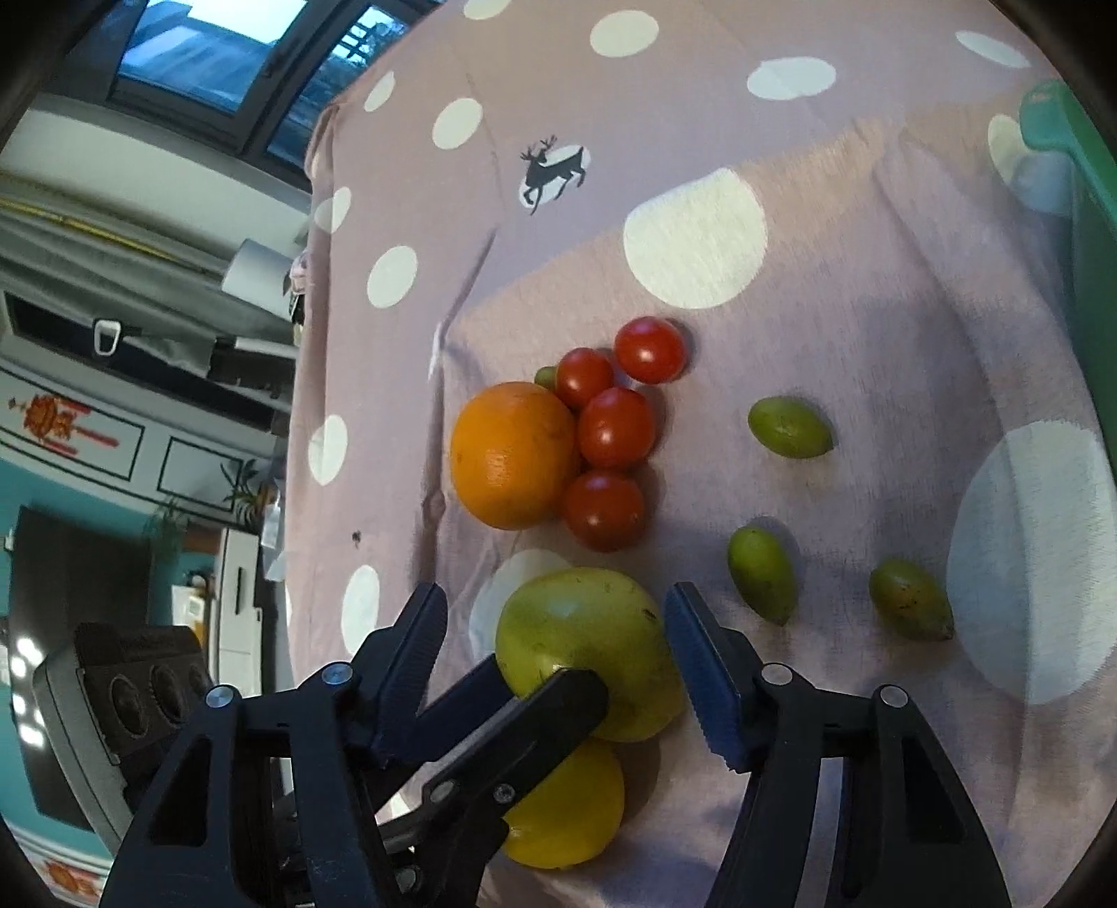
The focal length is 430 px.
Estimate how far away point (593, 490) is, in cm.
15.4
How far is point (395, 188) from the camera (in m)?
0.373
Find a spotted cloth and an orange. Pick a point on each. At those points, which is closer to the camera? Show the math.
Spotted cloth: at (812, 184), depth ≈ 12.0 cm
Orange: at (514, 443), depth ≈ 16.0 cm
Comparison: 12.0 < 16.0
Answer: spotted cloth
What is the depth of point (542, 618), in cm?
12.1
